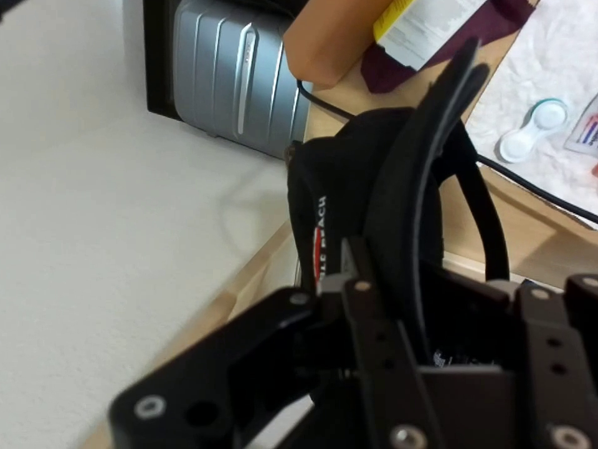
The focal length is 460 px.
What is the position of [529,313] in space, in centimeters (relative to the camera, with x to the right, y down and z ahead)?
(5.5, 2.1, 10.9)

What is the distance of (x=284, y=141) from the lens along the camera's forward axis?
3.811ft

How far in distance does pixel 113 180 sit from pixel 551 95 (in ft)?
3.03

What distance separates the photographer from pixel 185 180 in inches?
43.71

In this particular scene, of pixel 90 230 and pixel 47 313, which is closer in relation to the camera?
pixel 47 313

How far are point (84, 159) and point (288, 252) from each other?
0.84 metres

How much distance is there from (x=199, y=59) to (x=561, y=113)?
944 mm

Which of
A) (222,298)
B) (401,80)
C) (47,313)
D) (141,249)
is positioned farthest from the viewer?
(141,249)

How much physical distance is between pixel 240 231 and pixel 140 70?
0.72m

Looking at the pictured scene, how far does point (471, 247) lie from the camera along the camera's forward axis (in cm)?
51.2

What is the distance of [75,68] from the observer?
114.6 cm

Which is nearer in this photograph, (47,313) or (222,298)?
(222,298)

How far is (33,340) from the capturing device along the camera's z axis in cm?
65.5

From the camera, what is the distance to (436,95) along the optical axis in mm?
148

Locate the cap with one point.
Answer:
(342, 168)

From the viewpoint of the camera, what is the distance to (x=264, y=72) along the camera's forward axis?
1.09 metres

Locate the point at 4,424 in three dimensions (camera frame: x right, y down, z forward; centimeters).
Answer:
(-35.4, 24.0, 54.9)

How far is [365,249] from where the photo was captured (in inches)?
5.98
